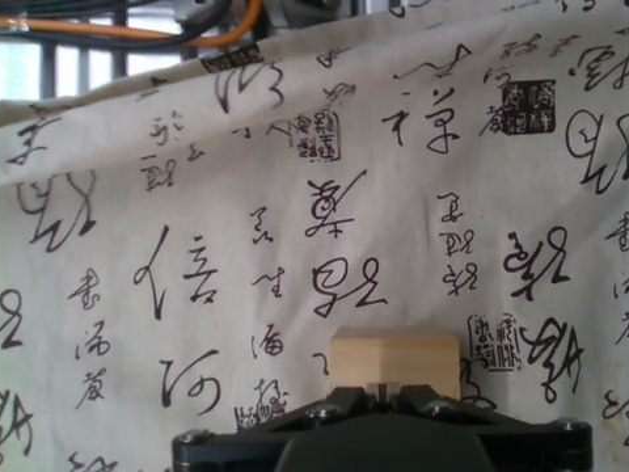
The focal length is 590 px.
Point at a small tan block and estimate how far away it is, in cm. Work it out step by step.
Location: (408, 355)
Opposite edges: (329, 363), (459, 363)
Size in pixels = 459 − 329 = 130 px
Real size ≈ 6.0 cm
Depth = focal length × real size ÷ size in pixels = 590 × 6.0 ÷ 130 = 27.2 cm
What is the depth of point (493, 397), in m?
0.324
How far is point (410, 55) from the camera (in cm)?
28.7
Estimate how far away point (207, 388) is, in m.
0.321
